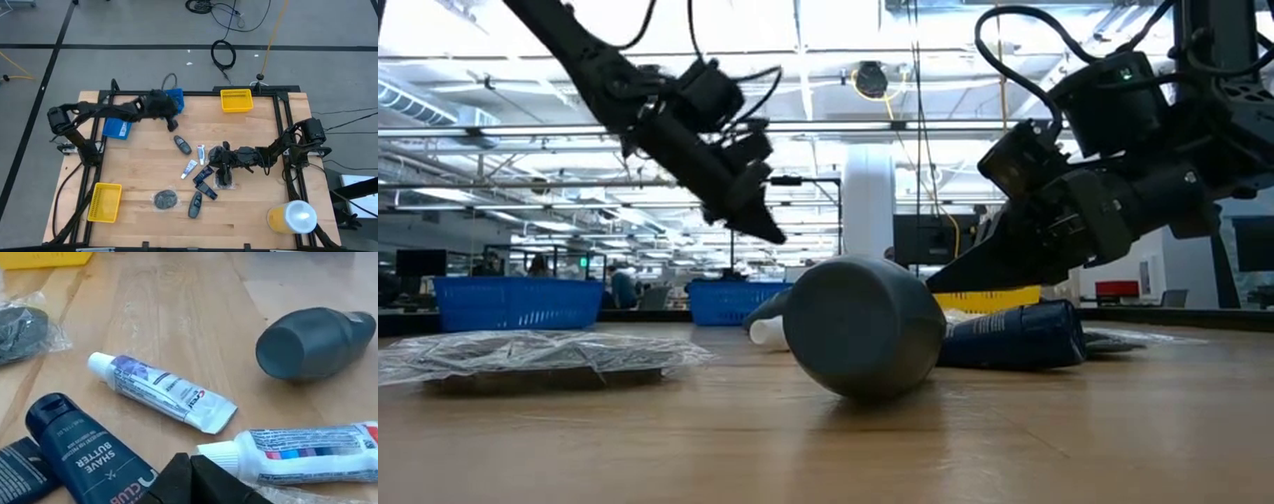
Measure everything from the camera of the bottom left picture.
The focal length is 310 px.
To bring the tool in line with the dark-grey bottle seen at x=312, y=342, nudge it right.
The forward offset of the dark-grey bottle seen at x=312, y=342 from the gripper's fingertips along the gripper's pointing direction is 8.3 cm.
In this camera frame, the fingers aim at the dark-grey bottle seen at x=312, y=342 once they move up.
